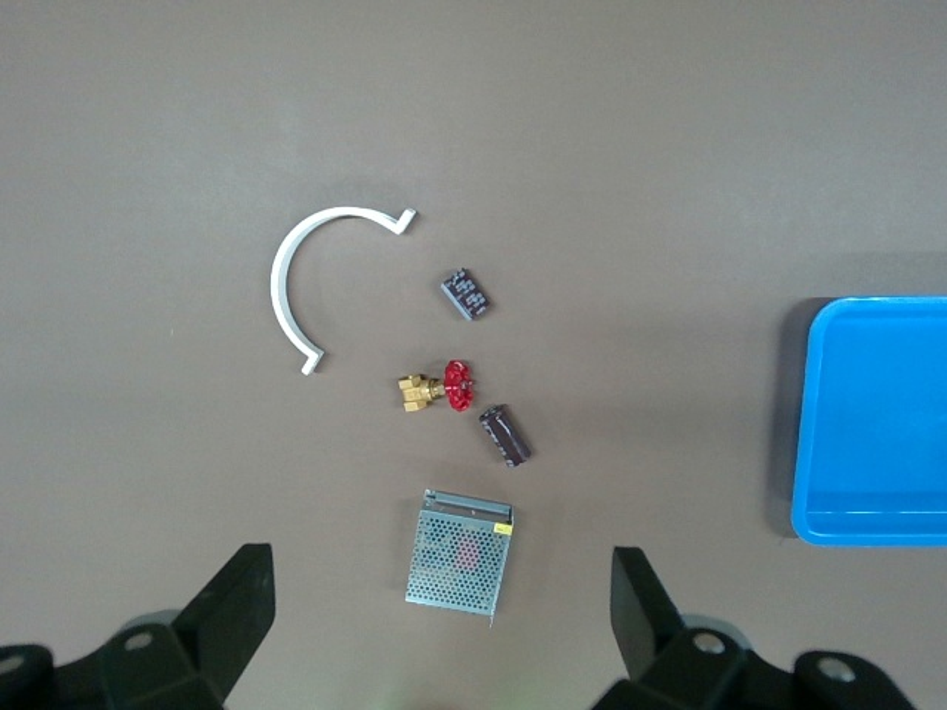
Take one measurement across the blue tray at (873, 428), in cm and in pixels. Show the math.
True span ≈ 26.2 cm
Opposite edges: (869, 298), (869, 545)
Span in the image = 545 − 298 = 247 px
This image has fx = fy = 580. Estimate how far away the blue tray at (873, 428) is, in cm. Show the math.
Depth = focal length × true span / span in the image = 580 × 26.2 / 247 = 61.5 cm
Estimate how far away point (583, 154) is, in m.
0.566
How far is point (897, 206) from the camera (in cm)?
56.8
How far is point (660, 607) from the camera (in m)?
0.119
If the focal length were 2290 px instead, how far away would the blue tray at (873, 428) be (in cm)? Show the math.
Depth = focal length × true span / span in the image = 2290 × 26.2 / 247 = 242.9 cm
